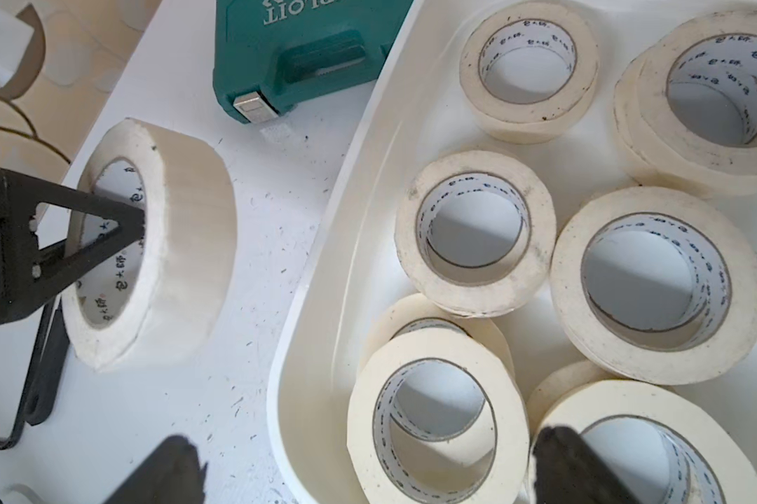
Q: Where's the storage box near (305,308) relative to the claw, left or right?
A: From what I can see, left.
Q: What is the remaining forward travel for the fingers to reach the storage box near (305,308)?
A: Roughly 8.4in.
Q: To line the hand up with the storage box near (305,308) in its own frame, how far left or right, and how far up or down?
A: Shift 1.5in left and 5.3in down.
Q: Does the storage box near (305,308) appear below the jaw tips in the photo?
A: No.
